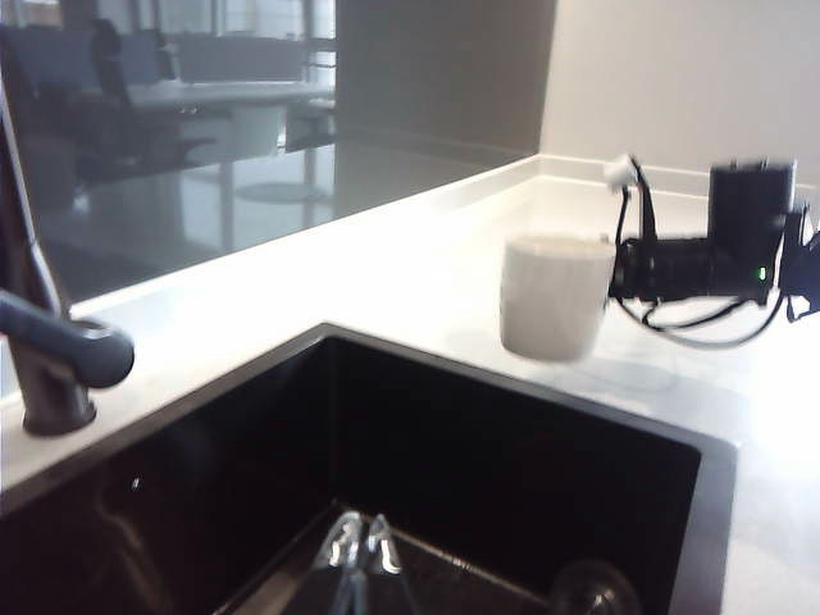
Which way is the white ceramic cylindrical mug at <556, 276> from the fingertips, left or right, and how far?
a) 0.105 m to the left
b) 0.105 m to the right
b) 0.105 m to the right
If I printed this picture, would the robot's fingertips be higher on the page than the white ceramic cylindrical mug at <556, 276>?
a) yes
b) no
b) no
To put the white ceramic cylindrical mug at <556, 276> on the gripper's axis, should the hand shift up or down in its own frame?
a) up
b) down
b) down
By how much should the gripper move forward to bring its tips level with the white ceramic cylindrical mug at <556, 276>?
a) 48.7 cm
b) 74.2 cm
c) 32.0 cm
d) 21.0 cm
c) 32.0 cm
